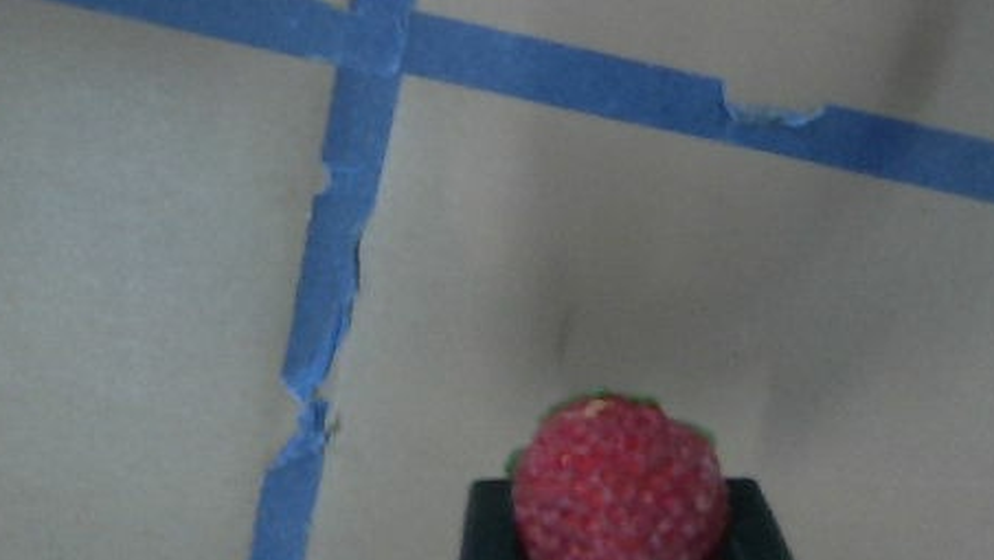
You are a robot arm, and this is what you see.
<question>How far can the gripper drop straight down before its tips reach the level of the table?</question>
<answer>0.020 meters</answer>
